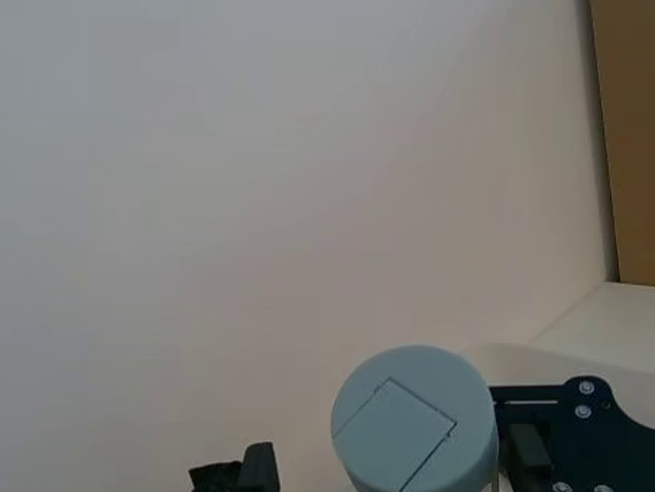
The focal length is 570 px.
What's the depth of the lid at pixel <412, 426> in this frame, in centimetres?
16.2 centimetres
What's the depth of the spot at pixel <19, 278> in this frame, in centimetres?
39.6 centimetres
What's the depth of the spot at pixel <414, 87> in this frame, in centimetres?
59.8 centimetres
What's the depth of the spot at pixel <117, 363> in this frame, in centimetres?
43.5 centimetres
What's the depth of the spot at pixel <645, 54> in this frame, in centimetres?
70.1 centimetres
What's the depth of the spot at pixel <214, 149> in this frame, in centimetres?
47.4 centimetres
